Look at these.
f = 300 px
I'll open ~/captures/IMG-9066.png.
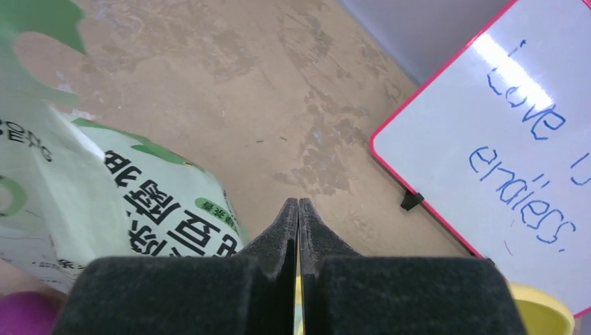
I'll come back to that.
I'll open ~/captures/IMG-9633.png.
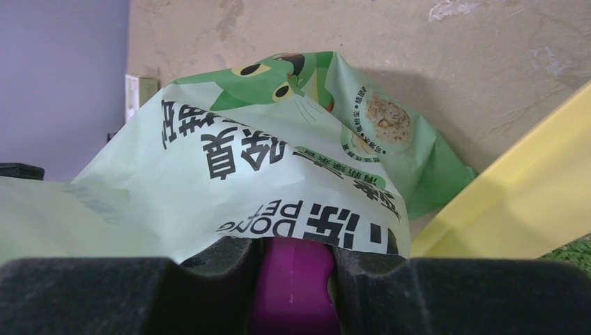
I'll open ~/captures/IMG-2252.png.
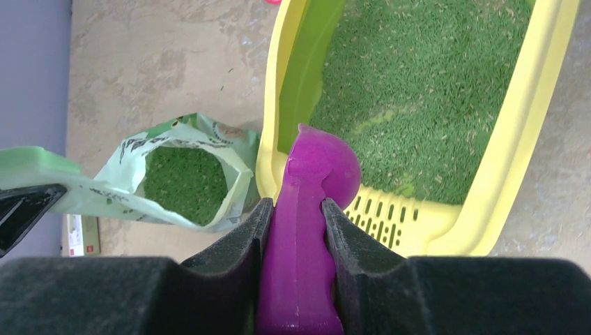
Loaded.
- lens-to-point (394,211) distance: 31.0 cm
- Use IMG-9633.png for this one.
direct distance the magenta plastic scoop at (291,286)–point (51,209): 13.7 cm
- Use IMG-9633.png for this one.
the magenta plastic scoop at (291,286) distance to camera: 8.2 cm
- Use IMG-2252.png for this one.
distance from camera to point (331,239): 9.7 cm
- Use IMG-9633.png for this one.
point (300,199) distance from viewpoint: 11.3 cm
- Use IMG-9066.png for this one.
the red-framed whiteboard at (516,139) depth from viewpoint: 40.1 cm
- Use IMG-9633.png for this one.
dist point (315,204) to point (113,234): 10.5 cm
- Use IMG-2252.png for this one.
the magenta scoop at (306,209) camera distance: 12.4 cm
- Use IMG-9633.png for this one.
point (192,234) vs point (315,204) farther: point (192,234)
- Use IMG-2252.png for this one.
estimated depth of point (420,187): 37.9 cm
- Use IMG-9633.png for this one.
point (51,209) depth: 14.7 cm
